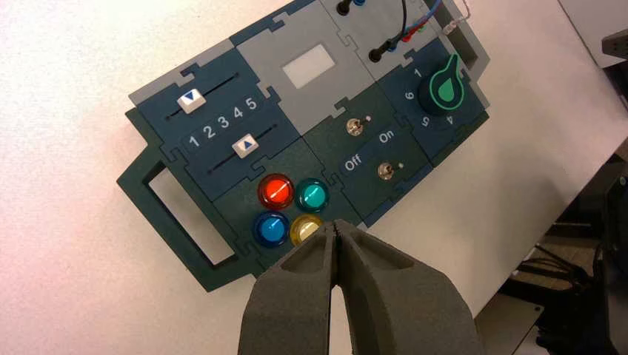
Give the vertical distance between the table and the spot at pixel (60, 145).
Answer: It's 0.0 cm up.
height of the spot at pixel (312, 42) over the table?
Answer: Its height is 8.0 cm.
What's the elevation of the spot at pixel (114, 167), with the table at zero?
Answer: It's 0.0 cm up.
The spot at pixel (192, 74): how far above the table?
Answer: Its height is 8.1 cm.
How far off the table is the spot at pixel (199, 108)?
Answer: It's 8.0 cm up.
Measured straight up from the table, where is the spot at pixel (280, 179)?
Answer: It's 8.7 cm up.
